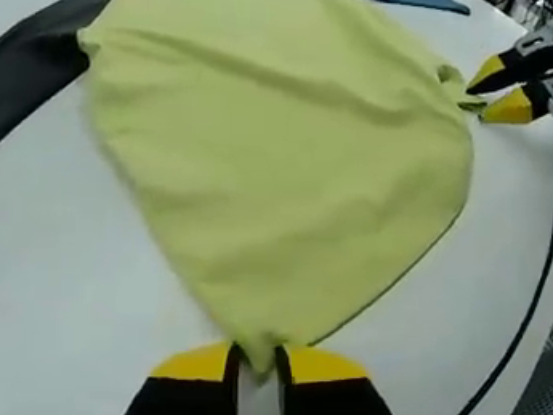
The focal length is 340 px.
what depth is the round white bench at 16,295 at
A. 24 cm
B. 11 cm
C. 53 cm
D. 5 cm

B.

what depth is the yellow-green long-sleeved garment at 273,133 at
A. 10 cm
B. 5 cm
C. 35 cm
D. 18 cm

D.

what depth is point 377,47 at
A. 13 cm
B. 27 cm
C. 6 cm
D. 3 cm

B.

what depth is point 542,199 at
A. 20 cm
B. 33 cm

A.

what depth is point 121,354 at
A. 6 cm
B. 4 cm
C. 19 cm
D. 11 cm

D.

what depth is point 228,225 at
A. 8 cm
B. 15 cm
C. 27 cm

B.

